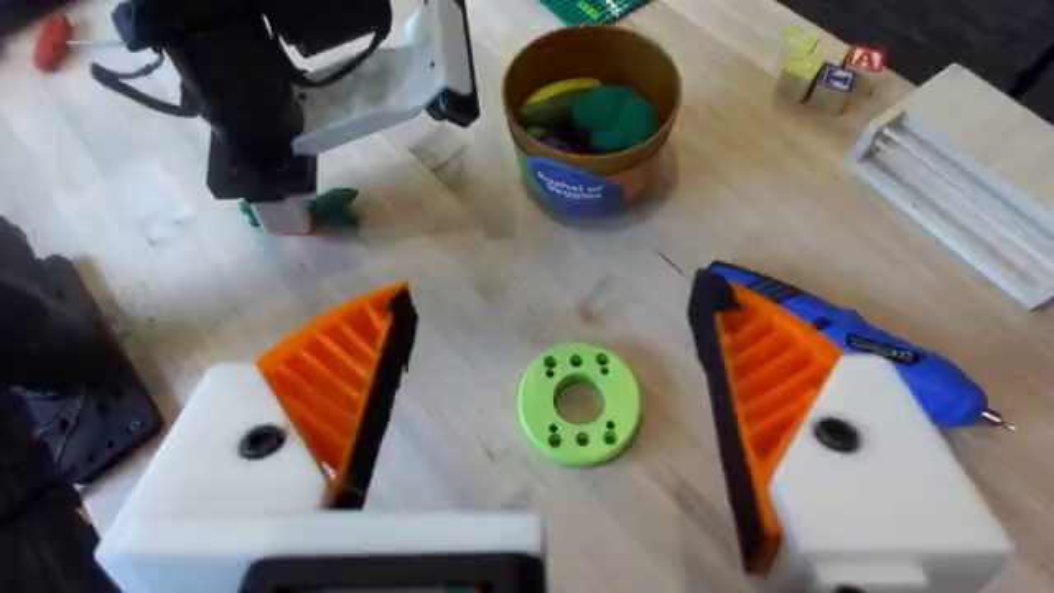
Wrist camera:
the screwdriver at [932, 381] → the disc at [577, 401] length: 24.2 centimeters
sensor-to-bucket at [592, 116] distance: 45.9 centimeters
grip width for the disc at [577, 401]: 8.6 centimeters
